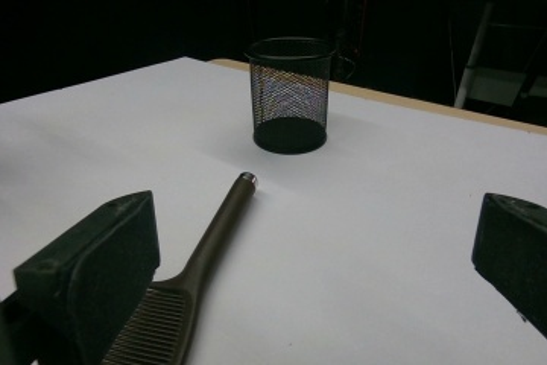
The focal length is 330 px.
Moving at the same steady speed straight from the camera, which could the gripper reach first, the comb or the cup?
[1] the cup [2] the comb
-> 2
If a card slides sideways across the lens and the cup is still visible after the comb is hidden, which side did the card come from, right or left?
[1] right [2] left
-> 2
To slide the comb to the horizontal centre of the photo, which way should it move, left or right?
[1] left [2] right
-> 2
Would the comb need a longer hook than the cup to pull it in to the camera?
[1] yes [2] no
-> 2
